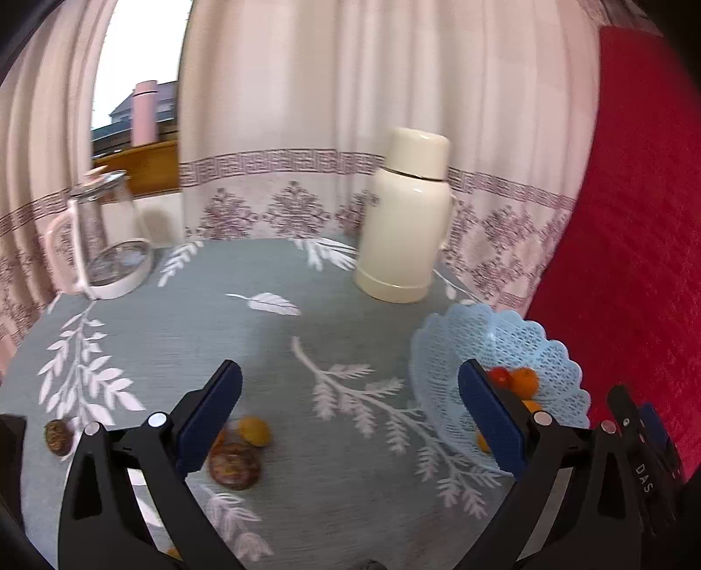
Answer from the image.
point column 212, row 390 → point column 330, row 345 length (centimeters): 22.8
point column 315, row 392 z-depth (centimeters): 25.0
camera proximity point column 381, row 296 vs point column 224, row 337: point column 224, row 337
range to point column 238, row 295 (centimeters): 36.1
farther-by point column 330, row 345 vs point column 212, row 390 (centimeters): 22.4
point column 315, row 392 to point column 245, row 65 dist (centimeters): 56.9
